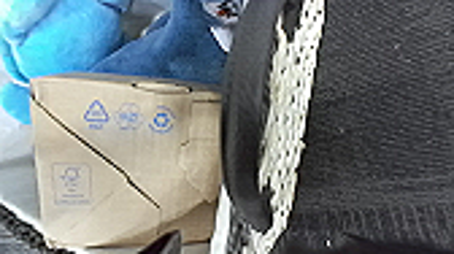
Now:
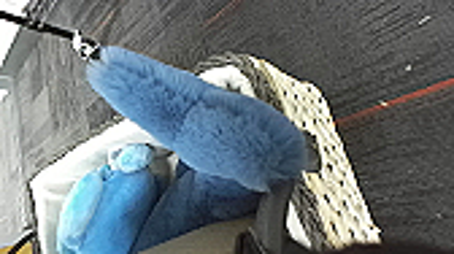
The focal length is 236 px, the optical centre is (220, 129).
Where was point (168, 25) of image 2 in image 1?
out of view
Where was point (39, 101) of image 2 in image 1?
out of view
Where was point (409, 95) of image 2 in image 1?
out of view
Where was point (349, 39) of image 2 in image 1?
out of view
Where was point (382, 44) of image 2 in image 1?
out of view
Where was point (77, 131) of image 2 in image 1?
out of view
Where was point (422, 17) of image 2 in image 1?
out of view
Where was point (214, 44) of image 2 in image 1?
out of view
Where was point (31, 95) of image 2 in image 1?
out of view
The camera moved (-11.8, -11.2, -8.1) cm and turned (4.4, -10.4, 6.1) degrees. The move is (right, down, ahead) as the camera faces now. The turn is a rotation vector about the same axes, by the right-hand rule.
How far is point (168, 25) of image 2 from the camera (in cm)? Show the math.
In image 1: out of view, so can't triangulate
Depth ≈ 64.5 cm
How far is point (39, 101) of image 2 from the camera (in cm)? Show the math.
In image 1: out of view, so can't triangulate
Depth ≈ 127.7 cm
